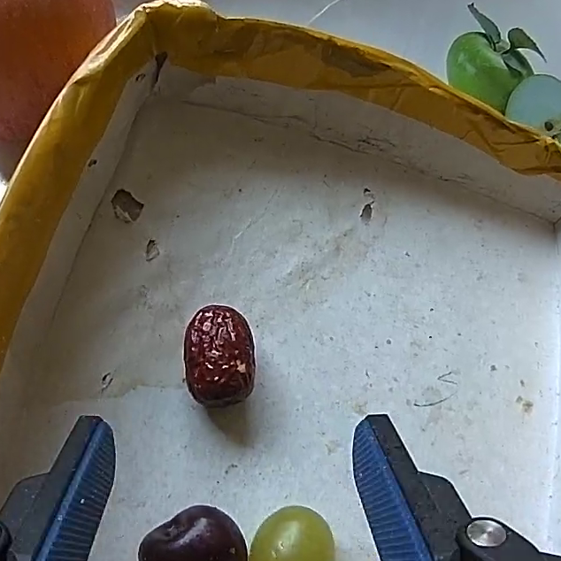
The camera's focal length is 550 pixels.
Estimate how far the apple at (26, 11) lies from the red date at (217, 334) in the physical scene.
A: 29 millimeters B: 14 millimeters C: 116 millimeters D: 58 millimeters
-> C: 116 millimeters
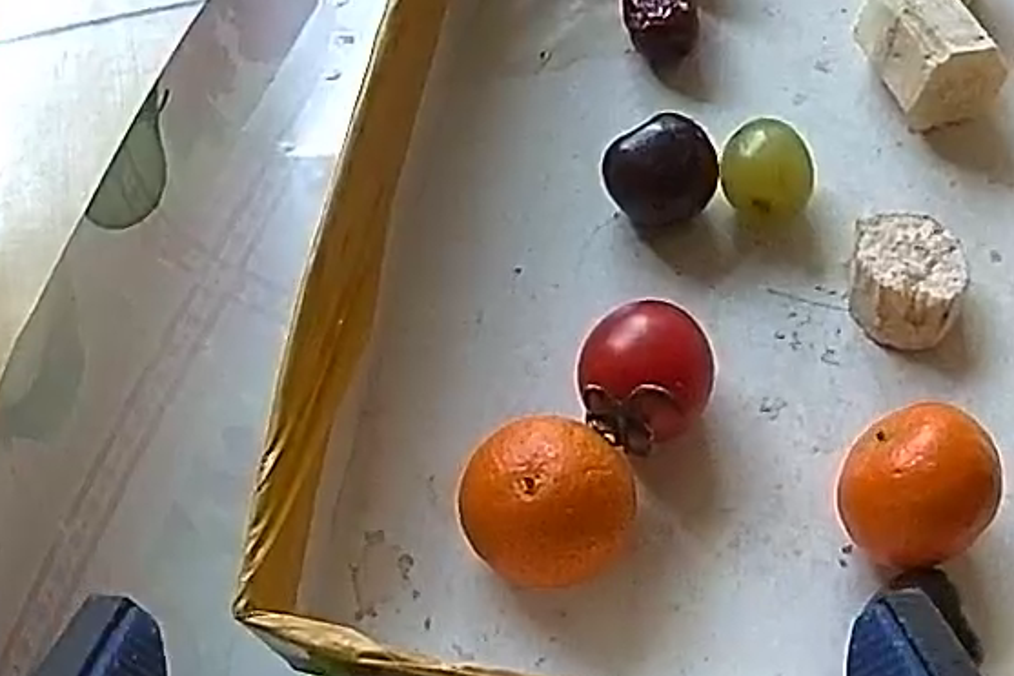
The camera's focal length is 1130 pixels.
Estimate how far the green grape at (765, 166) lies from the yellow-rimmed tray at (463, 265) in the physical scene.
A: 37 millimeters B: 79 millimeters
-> B: 79 millimeters
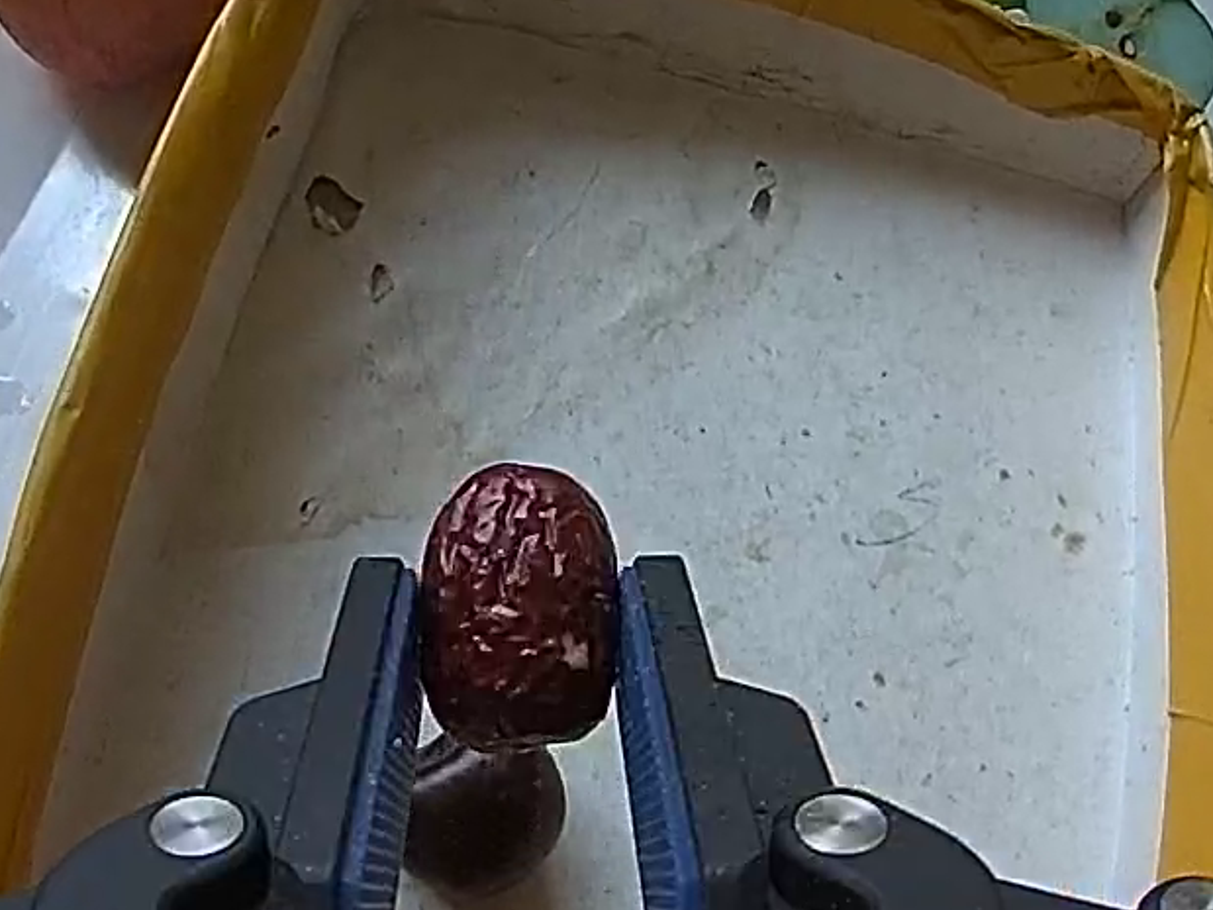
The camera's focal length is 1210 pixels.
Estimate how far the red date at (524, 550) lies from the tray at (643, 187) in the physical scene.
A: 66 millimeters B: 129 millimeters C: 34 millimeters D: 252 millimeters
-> B: 129 millimeters
